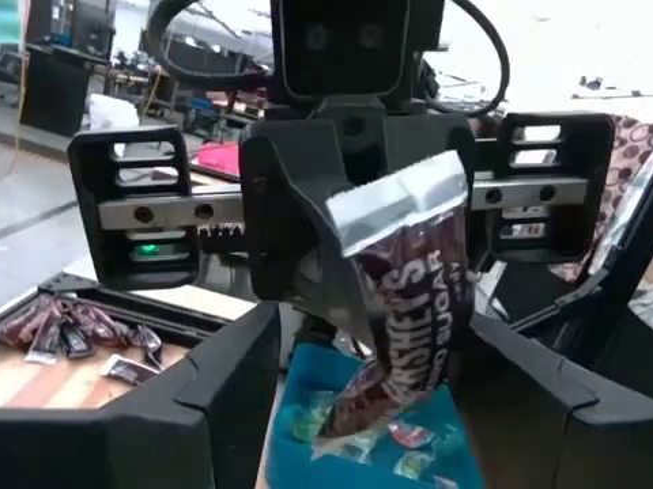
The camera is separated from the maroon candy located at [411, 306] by 78 millimetres.
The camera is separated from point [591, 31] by 3934 millimetres.
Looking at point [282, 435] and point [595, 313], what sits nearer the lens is point [282, 435].
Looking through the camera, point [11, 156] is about 3948 millimetres away.
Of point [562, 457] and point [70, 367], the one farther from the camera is point [70, 367].
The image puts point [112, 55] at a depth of 4953 millimetres.
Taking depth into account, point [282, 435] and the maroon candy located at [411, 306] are 398 millimetres apart.
